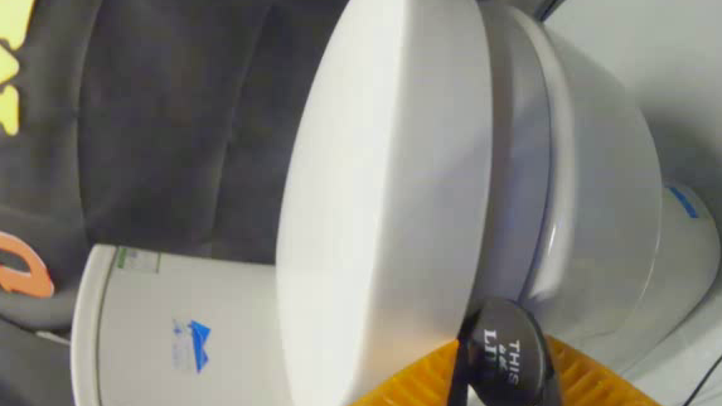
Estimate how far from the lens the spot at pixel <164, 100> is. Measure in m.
0.833 m from the camera.
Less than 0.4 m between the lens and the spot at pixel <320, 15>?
No
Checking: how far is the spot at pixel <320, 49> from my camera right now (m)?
Somewhere near 0.847 m.
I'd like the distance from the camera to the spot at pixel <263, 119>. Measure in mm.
Close to 934 mm.
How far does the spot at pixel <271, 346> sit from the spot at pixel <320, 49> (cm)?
Close to 68.5 cm.
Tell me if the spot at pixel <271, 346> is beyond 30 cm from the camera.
Yes
